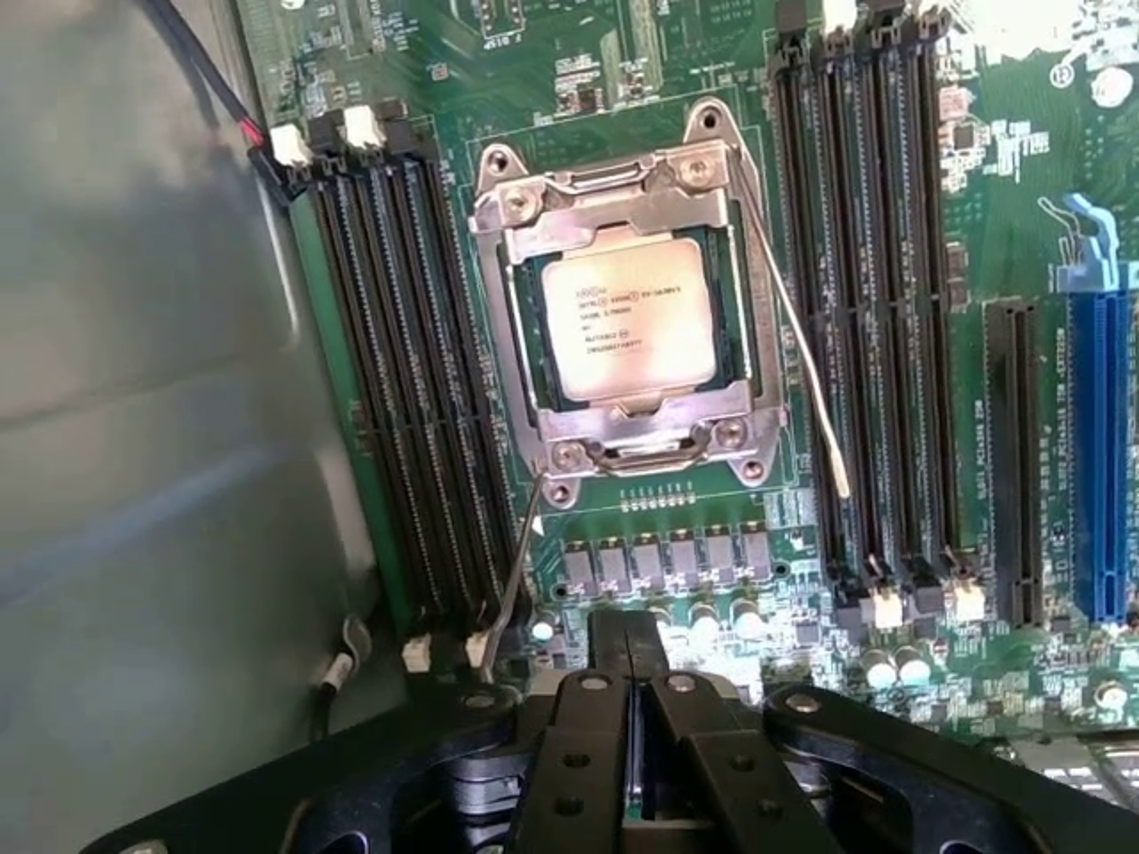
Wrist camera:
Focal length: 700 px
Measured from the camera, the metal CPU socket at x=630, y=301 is 18 cm away.
